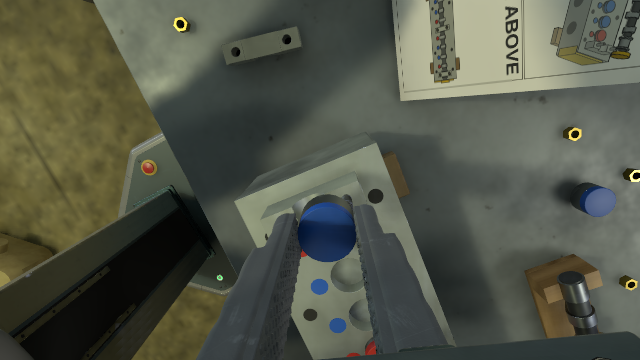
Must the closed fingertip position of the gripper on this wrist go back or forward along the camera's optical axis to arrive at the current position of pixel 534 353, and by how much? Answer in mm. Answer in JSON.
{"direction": "back", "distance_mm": 139}

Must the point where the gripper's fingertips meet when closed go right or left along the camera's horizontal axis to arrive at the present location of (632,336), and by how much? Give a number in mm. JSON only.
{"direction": "right", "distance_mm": 56}

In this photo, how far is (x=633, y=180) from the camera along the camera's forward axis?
0.395m

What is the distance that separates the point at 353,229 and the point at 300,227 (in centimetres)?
2.9

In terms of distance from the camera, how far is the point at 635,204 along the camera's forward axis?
41.1 centimetres

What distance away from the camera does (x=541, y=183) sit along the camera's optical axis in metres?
0.409

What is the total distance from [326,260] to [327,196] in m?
0.037

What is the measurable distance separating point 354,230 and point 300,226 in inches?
1.17

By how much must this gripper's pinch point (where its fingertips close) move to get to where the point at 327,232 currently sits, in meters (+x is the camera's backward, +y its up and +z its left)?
(0.009, -0.001, 0.000)

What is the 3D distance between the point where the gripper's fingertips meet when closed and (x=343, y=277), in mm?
145

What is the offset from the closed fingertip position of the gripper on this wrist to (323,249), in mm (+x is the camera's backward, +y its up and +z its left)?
(7, -11, 2)

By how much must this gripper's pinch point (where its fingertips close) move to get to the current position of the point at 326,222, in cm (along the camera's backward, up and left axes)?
(1.1, 0.5, 0.1)

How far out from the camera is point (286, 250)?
0.159 metres

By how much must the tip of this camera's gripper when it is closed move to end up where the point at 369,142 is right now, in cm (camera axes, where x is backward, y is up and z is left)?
(-9.7, 6.0, -3.8)

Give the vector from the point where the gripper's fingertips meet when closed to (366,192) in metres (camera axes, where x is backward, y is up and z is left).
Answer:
(-0.094, 0.018, -0.035)

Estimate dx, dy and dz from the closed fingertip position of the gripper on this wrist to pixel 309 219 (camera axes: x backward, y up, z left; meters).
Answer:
(0.011, 0.006, 0.010)

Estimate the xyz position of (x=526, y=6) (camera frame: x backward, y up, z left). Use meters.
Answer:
(-0.251, 0.122, -0.145)

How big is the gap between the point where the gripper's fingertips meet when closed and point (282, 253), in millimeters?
57

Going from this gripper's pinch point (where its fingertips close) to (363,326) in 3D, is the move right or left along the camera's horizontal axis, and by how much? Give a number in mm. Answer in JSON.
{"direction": "right", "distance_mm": 37}

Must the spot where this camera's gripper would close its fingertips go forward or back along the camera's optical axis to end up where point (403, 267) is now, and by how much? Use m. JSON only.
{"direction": "back", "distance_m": 0.080}
